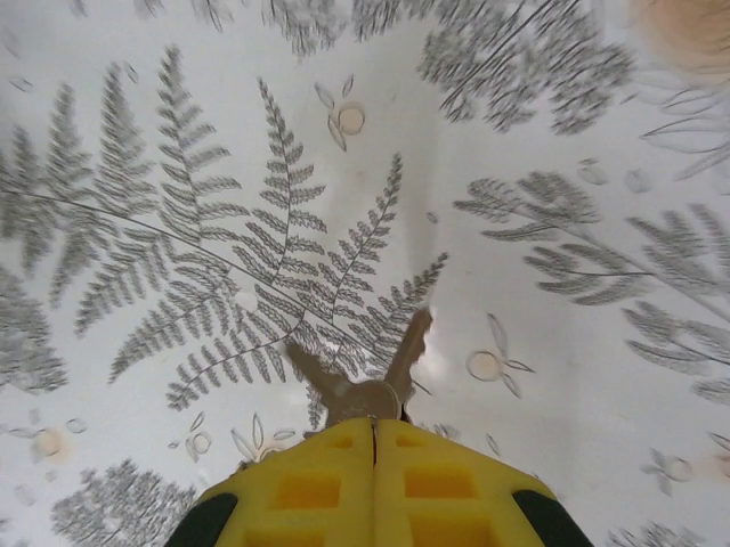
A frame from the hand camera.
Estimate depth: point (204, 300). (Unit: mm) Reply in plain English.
The z-distance from the camera to point (204, 300) is 131 millimetres.

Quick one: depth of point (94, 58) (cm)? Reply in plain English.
From the viewpoint of this photo, point (94, 58) is 13 centimetres away.

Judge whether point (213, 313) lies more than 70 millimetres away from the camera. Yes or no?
yes

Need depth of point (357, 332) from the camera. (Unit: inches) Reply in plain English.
Point (357, 332) sits 5 inches from the camera.

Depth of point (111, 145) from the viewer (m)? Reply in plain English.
In this image, the depth of point (111, 145) is roughly 0.13 metres.

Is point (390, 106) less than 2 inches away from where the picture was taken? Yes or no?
no

